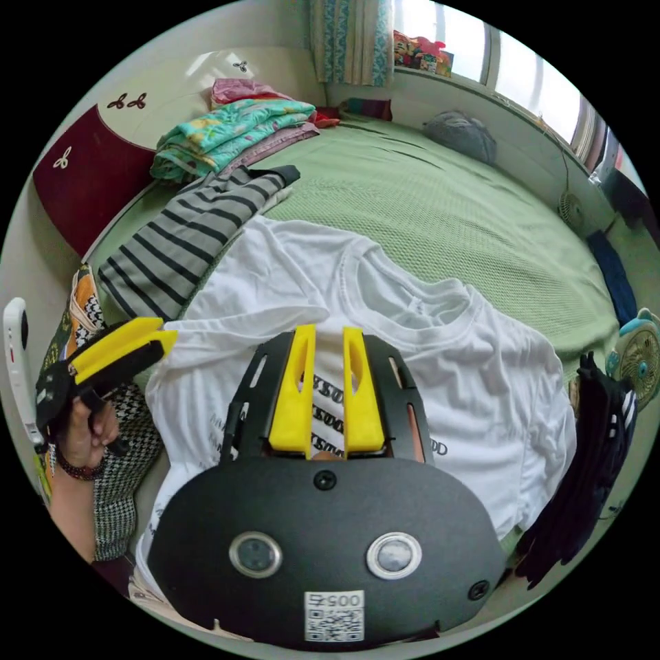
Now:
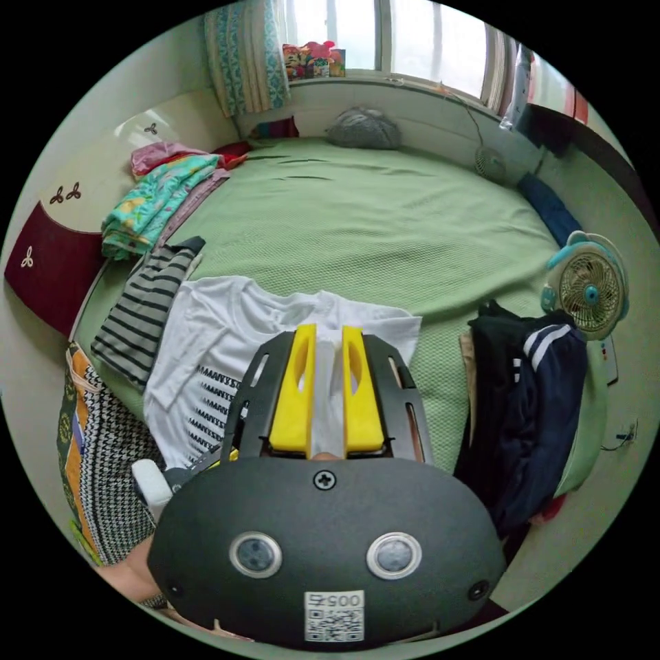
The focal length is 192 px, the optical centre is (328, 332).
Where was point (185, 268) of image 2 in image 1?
[267, 195]
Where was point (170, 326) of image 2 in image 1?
[223, 268]
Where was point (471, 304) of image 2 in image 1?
[578, 351]
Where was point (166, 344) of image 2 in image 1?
[209, 291]
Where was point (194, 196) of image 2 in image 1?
[279, 137]
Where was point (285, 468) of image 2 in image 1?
on the gripper
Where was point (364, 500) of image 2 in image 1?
on the gripper
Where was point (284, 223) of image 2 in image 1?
[404, 190]
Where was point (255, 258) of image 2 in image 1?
[373, 214]
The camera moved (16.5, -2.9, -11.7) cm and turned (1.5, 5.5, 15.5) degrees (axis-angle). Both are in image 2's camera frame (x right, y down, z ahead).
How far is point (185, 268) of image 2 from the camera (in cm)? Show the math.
Same point in image 1: (267, 195)
Lens distortion: too large to triangulate
Depth ≈ 38.7 cm
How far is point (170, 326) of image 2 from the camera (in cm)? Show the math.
Same point in image 1: (223, 268)
Lens distortion: too large to triangulate
Depth ≈ 35.2 cm
